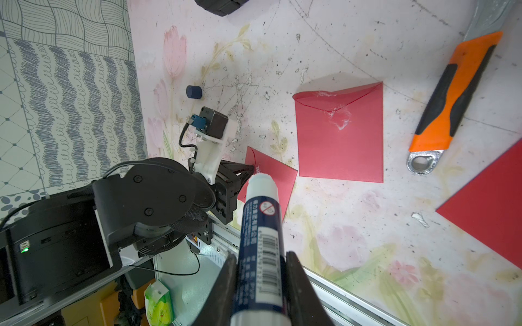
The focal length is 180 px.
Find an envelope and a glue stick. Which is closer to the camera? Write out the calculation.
Envelope: pixel (338, 118), depth ≈ 23.7 cm
Glue stick: pixel (260, 308), depth ≈ 6.4 cm
Compare the depths: 6.4 < 23.7
Closer: glue stick
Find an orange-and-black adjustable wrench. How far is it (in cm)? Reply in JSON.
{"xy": [450, 100], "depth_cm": 16.4}
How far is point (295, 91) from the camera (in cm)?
26.9
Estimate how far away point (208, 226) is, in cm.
46.9
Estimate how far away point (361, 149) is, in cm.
22.8
